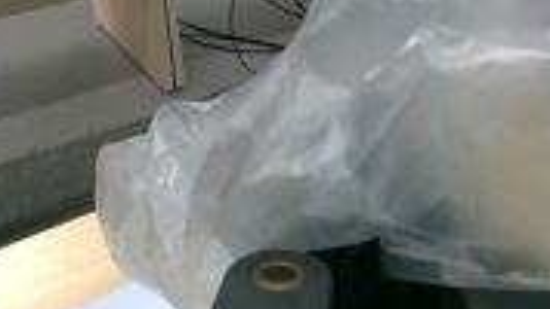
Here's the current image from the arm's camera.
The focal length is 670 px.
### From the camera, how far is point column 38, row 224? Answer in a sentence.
The distance between the lens and point column 38, row 224 is 146.9 centimetres.

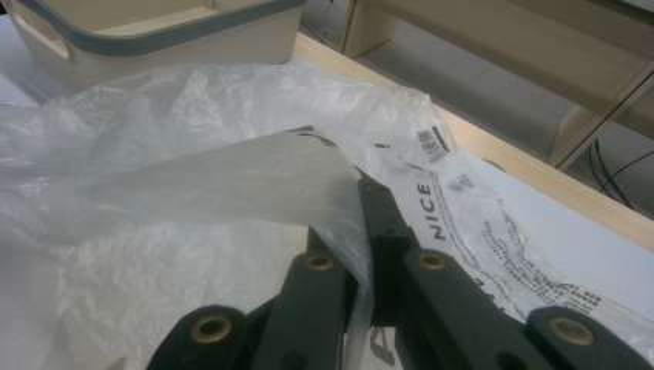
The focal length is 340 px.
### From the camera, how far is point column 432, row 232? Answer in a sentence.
The distance between the lens and point column 432, row 232 is 26.5 centimetres.

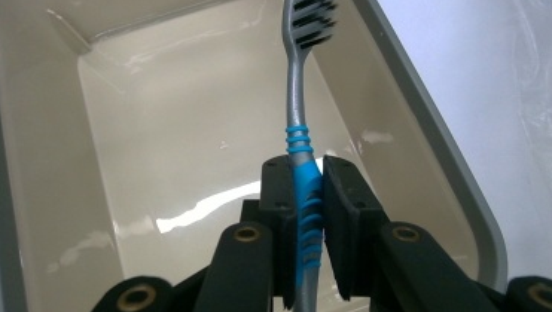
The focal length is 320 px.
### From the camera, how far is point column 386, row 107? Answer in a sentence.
The distance between the lens and point column 386, row 107 is 17.2 centimetres.

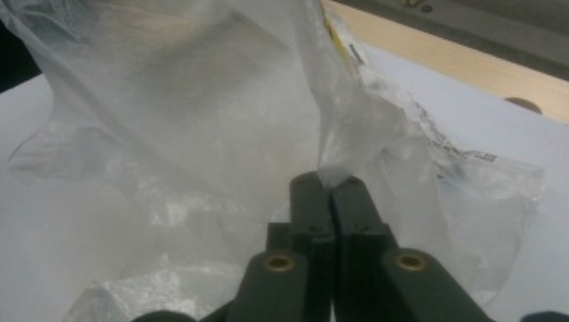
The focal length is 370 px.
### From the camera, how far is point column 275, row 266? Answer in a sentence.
The distance between the lens and point column 275, row 266 is 7.1 centimetres.

